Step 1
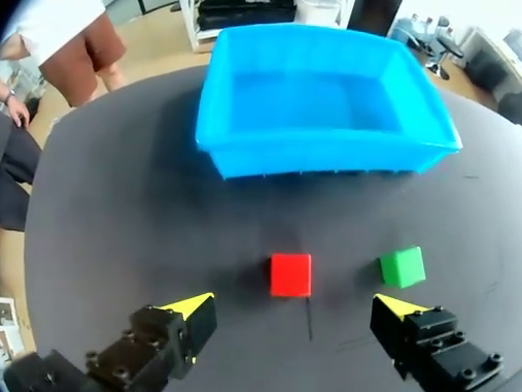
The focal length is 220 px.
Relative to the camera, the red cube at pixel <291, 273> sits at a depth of 6 inches.
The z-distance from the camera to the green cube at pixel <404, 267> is 6 inches.
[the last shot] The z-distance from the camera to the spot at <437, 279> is 6 inches.
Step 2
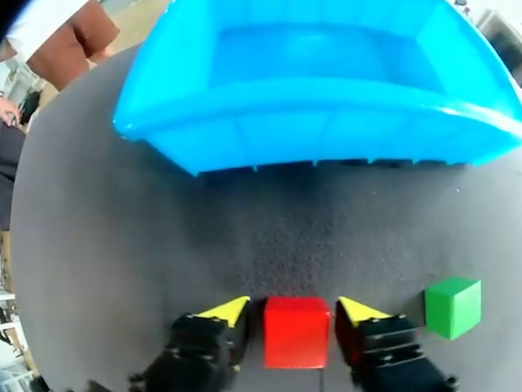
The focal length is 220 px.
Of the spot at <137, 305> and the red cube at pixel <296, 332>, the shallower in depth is the red cube at pixel <296, 332>.
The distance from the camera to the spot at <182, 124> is 3 inches.
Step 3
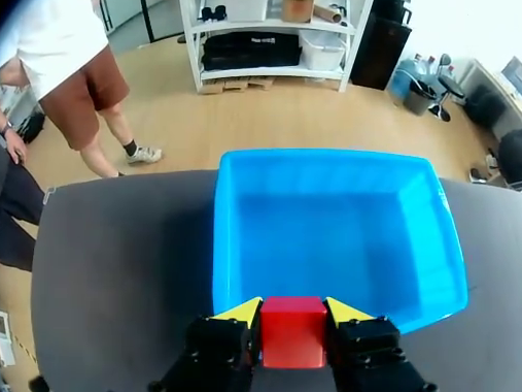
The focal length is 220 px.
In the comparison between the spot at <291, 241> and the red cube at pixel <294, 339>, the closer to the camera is the red cube at pixel <294, 339>.
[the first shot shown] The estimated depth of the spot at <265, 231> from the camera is 7 inches.
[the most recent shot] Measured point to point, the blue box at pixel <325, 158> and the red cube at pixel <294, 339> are 6 inches apart.
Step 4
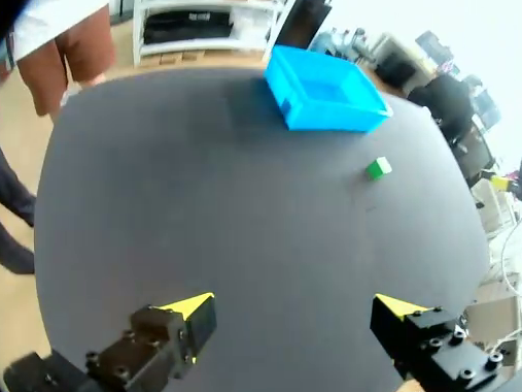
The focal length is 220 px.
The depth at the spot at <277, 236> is 11 inches.
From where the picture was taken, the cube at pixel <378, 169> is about 14 inches away.
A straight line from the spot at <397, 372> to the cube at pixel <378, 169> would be 14 inches long.
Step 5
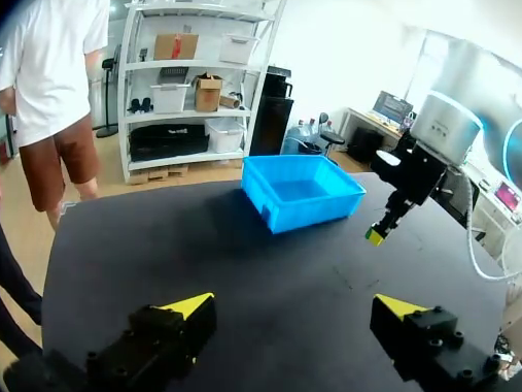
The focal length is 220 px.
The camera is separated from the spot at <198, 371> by 7 inches.
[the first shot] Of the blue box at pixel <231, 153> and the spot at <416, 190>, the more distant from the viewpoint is the spot at <416, 190>.
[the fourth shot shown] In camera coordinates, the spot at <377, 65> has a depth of 86 inches.
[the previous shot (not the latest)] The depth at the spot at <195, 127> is 12 inches.
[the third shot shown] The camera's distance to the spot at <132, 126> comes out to 54 inches.
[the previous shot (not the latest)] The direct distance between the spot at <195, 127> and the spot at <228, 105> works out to 3 inches.
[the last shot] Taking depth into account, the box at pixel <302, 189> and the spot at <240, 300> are 13 inches apart.
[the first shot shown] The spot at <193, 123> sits 9 inches from the camera.
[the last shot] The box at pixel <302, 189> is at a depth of 20 inches.
